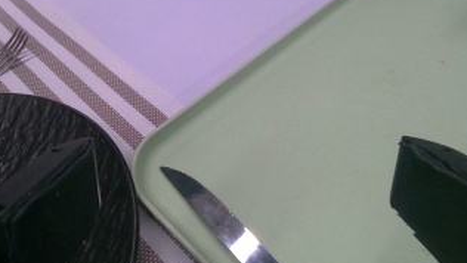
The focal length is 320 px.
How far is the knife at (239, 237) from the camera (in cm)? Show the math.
Physical span ~ 1.5 cm
Edges: (228, 249), (247, 231)
Apparent span = sqrt((247 - 228)**2 + (249 - 231)**2) = 26 px
Distance = focal length * physical span / apparent span = 320 * 1.5 / 26 = 18.5 cm
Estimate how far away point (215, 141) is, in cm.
21.7
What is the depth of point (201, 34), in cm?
29.0
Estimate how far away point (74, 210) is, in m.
0.08
